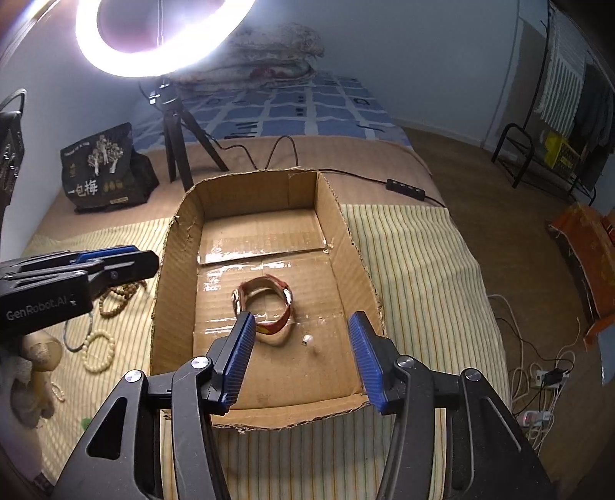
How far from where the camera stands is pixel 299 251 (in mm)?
274

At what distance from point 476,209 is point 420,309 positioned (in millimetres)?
972

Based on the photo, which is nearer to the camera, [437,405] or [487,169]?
[437,405]

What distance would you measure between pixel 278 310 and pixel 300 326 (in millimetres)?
28

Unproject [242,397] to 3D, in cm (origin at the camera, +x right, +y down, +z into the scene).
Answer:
(-5.3, 12.5, 17.7)

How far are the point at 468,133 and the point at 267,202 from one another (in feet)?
6.214

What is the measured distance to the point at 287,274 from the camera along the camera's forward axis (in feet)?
0.845

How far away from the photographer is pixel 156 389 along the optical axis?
0.203ft

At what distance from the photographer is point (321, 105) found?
684mm

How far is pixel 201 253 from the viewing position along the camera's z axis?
269 millimetres

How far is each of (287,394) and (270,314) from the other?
81 mm

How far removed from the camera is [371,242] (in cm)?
28.7

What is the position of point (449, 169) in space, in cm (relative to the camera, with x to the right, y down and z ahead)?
(82.4, -48.4, 107.3)

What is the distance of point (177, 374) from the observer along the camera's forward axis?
0.217 feet

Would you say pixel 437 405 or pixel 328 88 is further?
pixel 328 88

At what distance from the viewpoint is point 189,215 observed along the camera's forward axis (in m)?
0.261

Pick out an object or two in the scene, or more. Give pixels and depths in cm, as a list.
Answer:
- striped cloth [415,277]: 25.5 cm

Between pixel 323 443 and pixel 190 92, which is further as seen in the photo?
pixel 190 92
